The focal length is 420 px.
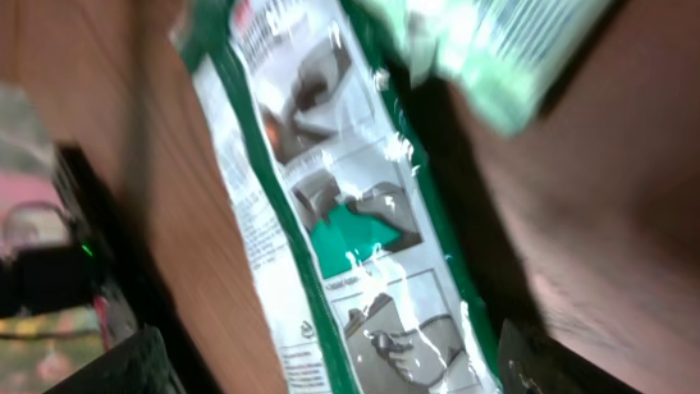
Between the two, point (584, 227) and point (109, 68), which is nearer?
point (584, 227)

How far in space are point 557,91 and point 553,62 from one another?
0.01 metres

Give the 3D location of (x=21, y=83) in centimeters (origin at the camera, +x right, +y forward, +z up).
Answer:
(-57.4, 68.7, 19.8)

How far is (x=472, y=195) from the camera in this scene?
0.15 m

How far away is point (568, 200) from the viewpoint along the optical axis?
0.13 m

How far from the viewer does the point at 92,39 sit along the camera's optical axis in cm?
41.1

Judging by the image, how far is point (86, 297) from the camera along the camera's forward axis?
34.4 centimetres

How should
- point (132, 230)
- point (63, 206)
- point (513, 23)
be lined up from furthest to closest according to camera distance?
point (63, 206), point (132, 230), point (513, 23)

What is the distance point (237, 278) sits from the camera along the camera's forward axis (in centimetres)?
25.4

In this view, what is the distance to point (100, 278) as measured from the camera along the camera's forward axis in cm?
34.4

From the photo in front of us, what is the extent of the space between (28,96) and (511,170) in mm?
789

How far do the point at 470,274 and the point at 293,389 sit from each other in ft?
0.33

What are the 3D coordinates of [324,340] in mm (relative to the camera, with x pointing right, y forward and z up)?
(-11, 167, -59)

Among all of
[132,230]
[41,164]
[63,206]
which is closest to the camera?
[132,230]

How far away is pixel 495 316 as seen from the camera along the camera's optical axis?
144mm

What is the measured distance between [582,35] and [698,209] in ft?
0.17

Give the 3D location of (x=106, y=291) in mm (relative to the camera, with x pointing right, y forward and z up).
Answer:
(-209, 340, -81)

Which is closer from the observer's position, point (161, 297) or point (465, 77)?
point (465, 77)

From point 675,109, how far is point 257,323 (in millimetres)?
213

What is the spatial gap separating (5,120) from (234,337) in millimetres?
772

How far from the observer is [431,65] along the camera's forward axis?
14.0 cm

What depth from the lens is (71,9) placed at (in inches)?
17.95

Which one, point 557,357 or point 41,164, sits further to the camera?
point 41,164
